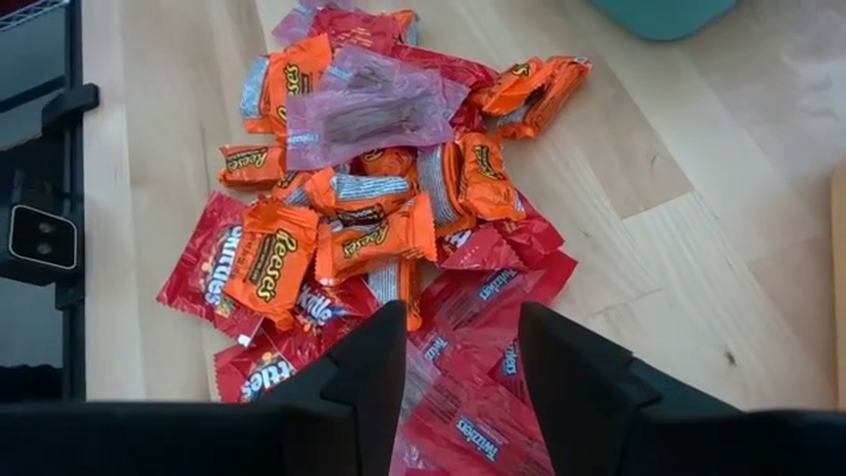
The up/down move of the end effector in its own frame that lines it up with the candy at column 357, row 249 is 37 mm down.
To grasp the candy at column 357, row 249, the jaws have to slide left.
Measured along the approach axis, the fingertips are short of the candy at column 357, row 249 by 138 mm.
